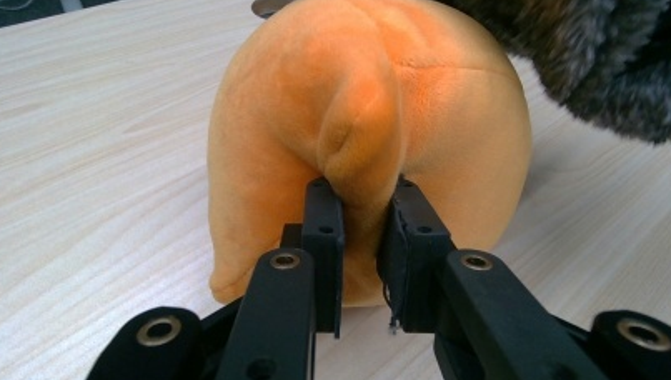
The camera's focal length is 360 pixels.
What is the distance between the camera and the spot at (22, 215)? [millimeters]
About 187 mm.
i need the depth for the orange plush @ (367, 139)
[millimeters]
The camera is 81 mm from the orange plush @ (367, 139).
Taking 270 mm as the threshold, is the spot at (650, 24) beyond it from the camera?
No
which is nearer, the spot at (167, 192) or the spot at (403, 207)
That would be the spot at (403, 207).
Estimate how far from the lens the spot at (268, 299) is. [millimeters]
Somewhere near 61 mm.
